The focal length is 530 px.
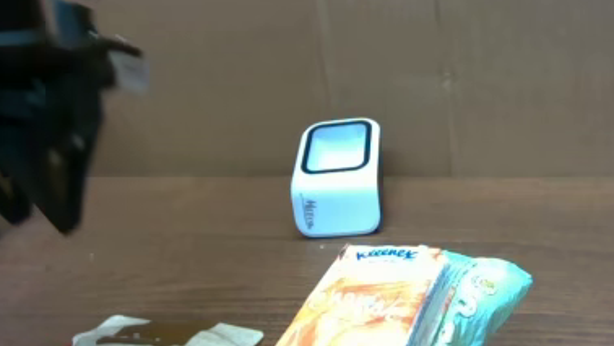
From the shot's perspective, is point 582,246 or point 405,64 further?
point 405,64

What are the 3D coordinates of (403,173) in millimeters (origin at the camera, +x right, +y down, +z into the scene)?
(124, 1, 667)

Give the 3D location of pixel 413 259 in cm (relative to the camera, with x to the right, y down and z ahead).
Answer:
(4.7, 3.8, 22.9)

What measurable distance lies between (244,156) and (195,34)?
0.578 ft

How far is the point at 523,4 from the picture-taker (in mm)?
529

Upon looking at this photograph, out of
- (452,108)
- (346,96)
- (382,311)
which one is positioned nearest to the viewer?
(382,311)

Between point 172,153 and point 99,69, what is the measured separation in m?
0.525

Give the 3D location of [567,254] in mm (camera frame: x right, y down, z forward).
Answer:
(226, 70, 435)

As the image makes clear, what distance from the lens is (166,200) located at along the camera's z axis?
738 millimetres

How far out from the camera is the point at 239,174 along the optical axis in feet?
2.595

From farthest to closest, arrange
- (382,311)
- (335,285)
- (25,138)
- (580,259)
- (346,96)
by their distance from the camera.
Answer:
(346,96), (580,259), (25,138), (335,285), (382,311)

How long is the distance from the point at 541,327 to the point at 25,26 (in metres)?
0.364

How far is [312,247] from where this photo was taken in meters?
0.533

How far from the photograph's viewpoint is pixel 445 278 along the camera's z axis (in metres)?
0.226

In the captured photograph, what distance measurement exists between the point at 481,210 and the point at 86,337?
38.7 centimetres

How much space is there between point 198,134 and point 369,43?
30.4 cm

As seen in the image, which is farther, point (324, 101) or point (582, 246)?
point (324, 101)

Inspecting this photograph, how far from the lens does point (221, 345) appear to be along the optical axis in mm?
390

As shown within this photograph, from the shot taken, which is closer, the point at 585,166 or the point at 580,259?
the point at 580,259

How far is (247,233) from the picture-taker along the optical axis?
0.595 metres

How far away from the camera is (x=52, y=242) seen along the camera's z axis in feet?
2.220

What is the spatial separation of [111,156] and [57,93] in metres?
0.646

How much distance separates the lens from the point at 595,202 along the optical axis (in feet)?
1.664
